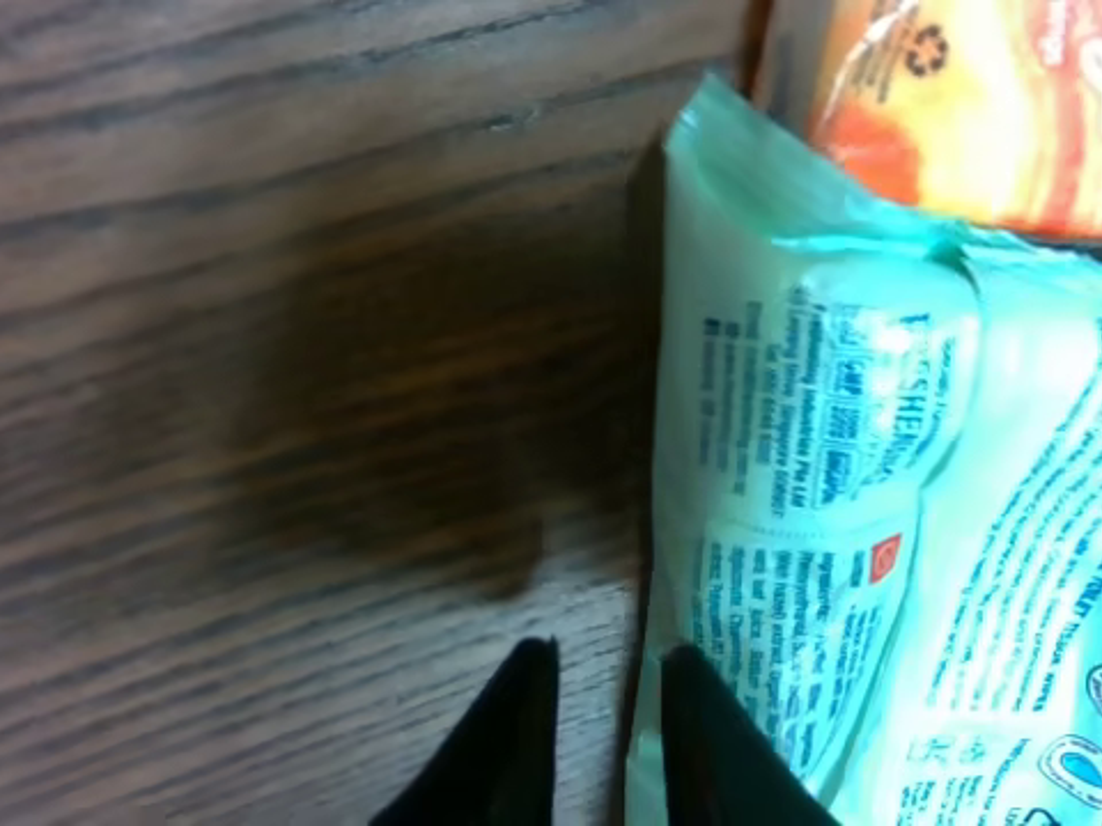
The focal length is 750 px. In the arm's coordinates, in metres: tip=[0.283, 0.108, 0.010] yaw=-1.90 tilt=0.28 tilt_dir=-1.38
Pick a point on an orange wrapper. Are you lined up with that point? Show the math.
Orange wrapper: at (1038, 104)
Spot straight below the gripper: (589, 610)
Error right in the image ≈ 0.046 m
Error up in the image ≈ 0.069 m
Image right, in the arm's axes = (cos(yaw), sin(yaw)) = (cos(-1.90), sin(-1.90)) = (-0.323, -0.946)
Image up, in the arm's axes = (-sin(yaw), cos(yaw)) = (0.946, -0.323)
Move = error right × image right + error up × image up = 0.046 × (-0.323, -0.946) + 0.069 × (0.946, -0.323) = (0.050, -0.066) m
Target = tip + move = (0.283, 0.108) + (0.050, -0.066) = (0.333, 0.042) m
Distance to move = √(0.050² + (-0.066)²) = 0.083 m
Lined up (within 0.02 m)? 0.083 ≥ 0.02, so no
